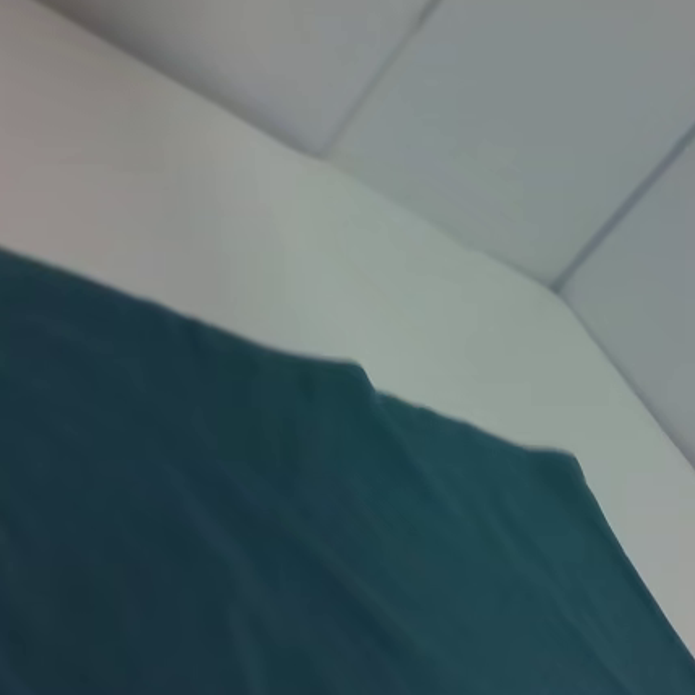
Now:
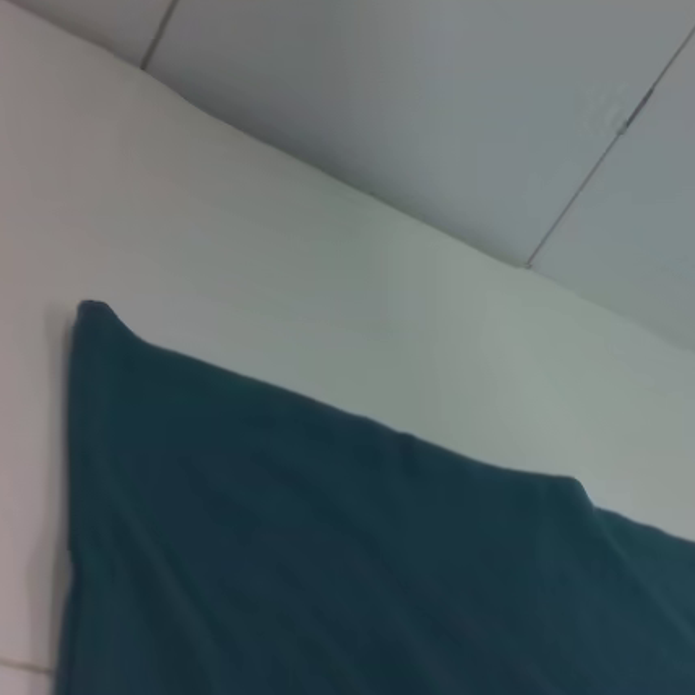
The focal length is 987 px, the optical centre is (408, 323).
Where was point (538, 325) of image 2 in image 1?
[330, 217]
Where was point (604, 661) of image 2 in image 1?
[375, 528]
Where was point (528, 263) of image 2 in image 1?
[321, 153]
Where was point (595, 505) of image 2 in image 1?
[375, 388]
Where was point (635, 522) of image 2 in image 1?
[412, 404]
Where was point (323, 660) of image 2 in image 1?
[103, 531]
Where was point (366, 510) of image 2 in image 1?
[149, 391]
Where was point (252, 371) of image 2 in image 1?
[30, 250]
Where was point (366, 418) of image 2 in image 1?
[152, 301]
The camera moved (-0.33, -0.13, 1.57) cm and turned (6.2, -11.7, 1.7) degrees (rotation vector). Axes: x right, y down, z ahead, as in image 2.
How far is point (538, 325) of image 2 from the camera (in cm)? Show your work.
In image 1: (330, 217)
Lens distortion: small
Without the rotation = (330, 217) rotated by (-6.2, 11.7, -1.7) degrees = (531, 324)
Shift in x = 531 - 538 = -7 px, too small to triangulate
Estimated depth ≈ 83.5 cm
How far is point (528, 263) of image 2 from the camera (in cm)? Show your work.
In image 1: (321, 153)
Lens distortion: small
Without the rotation = (321, 153) rotated by (-6.2, 11.7, -1.7) degrees = (520, 261)
Shift in x = 520 - 528 = -8 px, too small to triangulate
Estimated depth ≈ 95.9 cm
